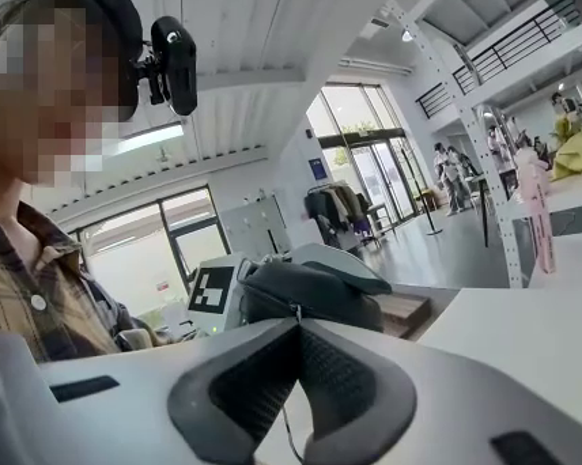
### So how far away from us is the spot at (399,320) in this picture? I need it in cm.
Approximately 155.8 cm

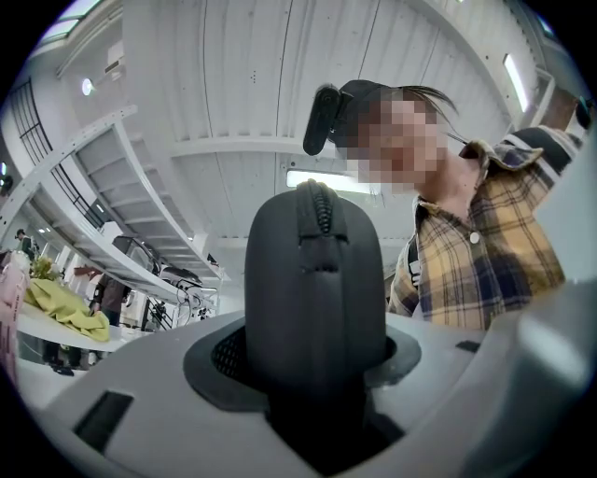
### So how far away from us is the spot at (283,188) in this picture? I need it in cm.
Approximately 191.0 cm

